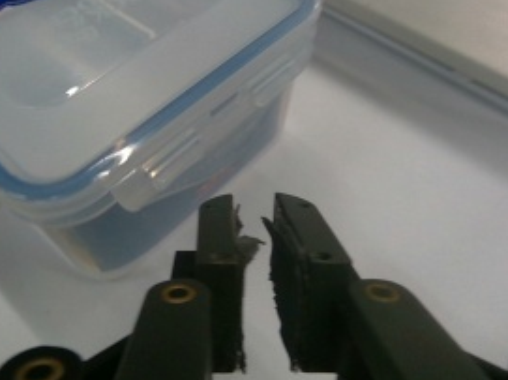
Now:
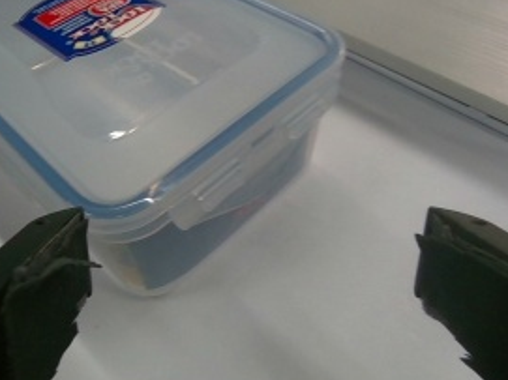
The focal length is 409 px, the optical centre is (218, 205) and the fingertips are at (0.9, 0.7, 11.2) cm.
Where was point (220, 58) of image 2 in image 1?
[181, 9]
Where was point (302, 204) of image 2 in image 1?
[274, 176]
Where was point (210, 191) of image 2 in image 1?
[163, 167]
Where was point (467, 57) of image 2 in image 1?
[454, 15]
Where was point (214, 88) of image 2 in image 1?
[173, 44]
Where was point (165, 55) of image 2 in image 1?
[117, 4]
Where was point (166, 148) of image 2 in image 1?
[113, 117]
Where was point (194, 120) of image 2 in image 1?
[146, 83]
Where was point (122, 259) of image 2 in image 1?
[72, 242]
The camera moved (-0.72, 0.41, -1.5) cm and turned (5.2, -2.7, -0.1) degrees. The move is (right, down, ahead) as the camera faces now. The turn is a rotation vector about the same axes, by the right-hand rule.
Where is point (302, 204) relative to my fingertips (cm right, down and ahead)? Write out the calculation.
Match in image 1: (274, 176)
Lens distortion: small
Without the rotation = (274, 176) rotated by (-5.2, 2.7, 0.1) degrees = (294, 213)
Disparity in y = 213 - 204 = 9 px, too small to triangulate
Estimated depth ≈ 19.6 cm
Right of the camera = (x - centre x) × depth / focal length = (302 - 218) × 19.6 / 409 = 4.0 cm
Down from the camera = (y - centre y) × depth / focal length = (204 - 205) × 19.6 / 409 = 0.0 cm
Offset = (right, down, depth) - fingertips = (4.0, 0.0, 19.6) - (0.9, 0.7, 11.2) = (3.1, -0.7, 8.4) cm
Between the fingers? no
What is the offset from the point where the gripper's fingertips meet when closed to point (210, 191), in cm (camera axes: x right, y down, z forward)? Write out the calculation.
Match in image 1: (163, 167)
Lens distortion: small
Without the rotation = (163, 167) rotated by (-5.2, 2.7, 0.1) degrees = (183, 204)
Disparity in x = 183 - 210 = -27 px
Pixels from centre = 183 - 218 = -35 px
Depth = (focal length × move right - pixels from centre × move ahead) / disparity = (409 × (-0.72) - (-35) × (-1.5)) / (-27) = (-294.48 - 52.5) / (-27) = -346.98 / (-27) = 12.9 cm
Right of the camera = (x - centre x) × depth / focal length = (210 - 218) × 12.9 / 409 = -0.3 cm
Down from the camera = (y - centre y) × depth / focal length = (191 - 205) × 12.9 / 409 = -0.4 cm
Offset = (right, down, depth) - fingertips = (-0.3, -0.4, 12.9) - (0.9, 0.7, 11.2) = (-1.2, -1.1, 1.7) cm
Between the fingers? no
